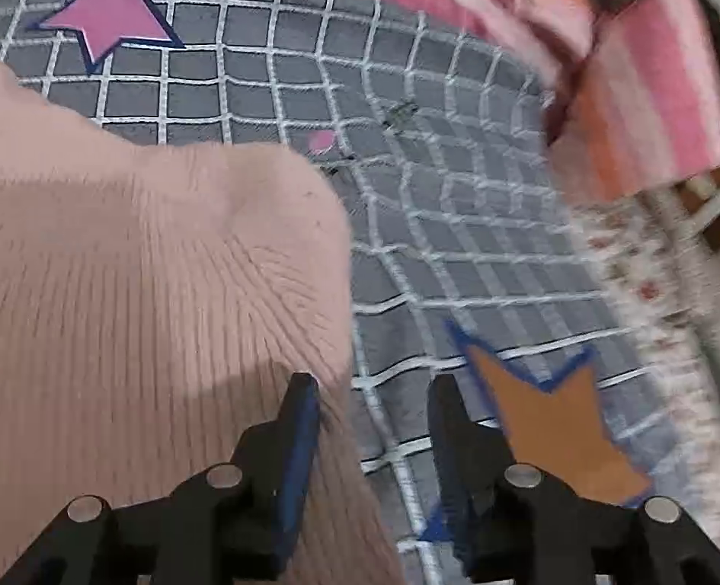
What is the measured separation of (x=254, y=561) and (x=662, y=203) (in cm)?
64.4

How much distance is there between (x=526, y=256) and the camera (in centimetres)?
35.3

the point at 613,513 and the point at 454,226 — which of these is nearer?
the point at 613,513

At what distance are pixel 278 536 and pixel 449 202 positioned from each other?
1.003 feet

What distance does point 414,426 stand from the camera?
7.98 inches

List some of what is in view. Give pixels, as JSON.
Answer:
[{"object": "pink garment", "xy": [91, 318]}]

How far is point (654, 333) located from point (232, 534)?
0.418 meters

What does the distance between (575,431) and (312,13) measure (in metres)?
0.360

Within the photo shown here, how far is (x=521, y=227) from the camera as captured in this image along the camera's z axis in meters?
0.379

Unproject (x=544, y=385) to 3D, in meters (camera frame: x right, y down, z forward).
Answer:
(0.111, 0.057, 0.264)

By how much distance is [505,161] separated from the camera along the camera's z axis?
40.1cm

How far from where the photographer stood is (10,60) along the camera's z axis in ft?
0.746

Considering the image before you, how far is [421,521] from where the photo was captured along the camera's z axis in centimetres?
17.7

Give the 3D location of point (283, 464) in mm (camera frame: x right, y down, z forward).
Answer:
(-15, 33, 85)

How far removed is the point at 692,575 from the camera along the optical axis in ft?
0.169

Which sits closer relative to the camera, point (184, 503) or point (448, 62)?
point (184, 503)

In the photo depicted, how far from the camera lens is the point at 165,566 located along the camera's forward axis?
0.057 meters

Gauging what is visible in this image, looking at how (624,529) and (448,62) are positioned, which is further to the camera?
(448,62)
